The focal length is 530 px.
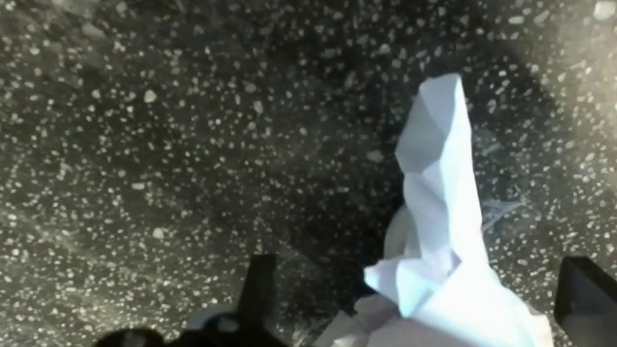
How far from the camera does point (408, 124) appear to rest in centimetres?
14.0

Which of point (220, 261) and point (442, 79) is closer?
point (442, 79)

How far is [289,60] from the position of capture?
0.494 ft

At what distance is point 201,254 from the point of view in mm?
190

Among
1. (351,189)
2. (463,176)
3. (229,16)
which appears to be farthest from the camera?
(351,189)

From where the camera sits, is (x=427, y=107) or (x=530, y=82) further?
(x=530, y=82)

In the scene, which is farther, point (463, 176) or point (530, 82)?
point (530, 82)

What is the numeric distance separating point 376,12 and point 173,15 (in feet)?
0.181

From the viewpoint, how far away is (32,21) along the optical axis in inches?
5.88

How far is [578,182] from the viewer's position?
0.165 metres

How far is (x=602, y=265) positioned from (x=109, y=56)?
175mm

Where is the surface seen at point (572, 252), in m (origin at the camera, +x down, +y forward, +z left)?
(0.028, 0.180, -0.092)

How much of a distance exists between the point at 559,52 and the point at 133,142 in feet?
0.421

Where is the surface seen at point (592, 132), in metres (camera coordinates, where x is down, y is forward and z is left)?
(-0.012, 0.156, -0.085)

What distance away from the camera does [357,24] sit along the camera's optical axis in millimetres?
144

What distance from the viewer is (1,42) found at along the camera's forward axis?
0.153 meters

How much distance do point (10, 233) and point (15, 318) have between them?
0.153ft

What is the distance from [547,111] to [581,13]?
0.028m

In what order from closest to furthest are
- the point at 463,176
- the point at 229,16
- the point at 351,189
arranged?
1. the point at 463,176
2. the point at 229,16
3. the point at 351,189

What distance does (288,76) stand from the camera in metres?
0.153

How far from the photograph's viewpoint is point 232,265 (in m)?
0.192

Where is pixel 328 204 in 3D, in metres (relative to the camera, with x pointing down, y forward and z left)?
(0.010, 0.176, -0.007)

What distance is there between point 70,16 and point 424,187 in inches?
4.20
